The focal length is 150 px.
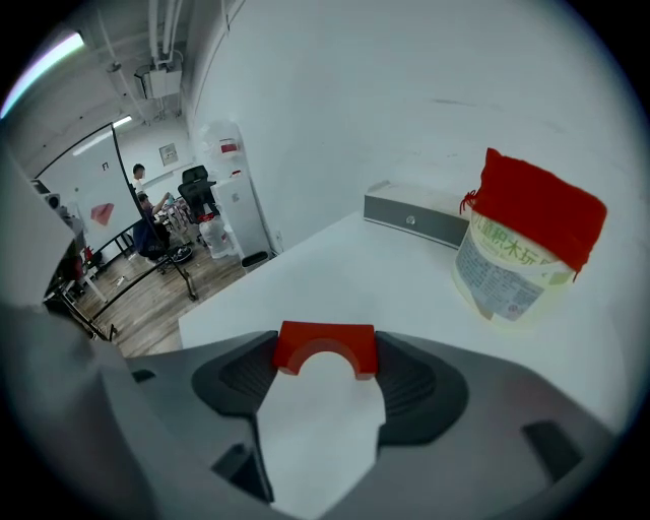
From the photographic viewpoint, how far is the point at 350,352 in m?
0.082

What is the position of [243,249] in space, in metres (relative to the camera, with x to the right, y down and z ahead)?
(-0.736, -0.072, 1.293)

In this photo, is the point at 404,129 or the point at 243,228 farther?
the point at 243,228

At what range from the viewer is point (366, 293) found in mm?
211

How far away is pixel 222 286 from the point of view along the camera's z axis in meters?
1.281

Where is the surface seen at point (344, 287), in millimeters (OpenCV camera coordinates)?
(30, 45, 223)

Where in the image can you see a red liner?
(538,208)

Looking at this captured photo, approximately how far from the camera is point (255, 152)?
86.7cm

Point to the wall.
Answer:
(406, 103)

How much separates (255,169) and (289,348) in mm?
1227

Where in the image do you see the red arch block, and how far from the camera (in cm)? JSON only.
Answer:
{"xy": [326, 345], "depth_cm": 9.2}

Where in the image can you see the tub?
(518, 269)

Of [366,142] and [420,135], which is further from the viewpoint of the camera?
[366,142]

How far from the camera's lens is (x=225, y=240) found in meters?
1.621

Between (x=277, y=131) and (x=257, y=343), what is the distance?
35.70 inches

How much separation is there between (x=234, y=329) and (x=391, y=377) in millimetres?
199

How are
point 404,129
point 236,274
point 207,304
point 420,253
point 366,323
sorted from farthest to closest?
point 236,274
point 404,129
point 420,253
point 207,304
point 366,323

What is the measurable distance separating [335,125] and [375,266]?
50.7 centimetres

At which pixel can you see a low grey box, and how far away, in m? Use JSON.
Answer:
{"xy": [416, 217], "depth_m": 0.288}

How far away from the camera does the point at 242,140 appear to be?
0.908 meters

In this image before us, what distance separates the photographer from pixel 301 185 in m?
0.723

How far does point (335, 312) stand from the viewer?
192 millimetres
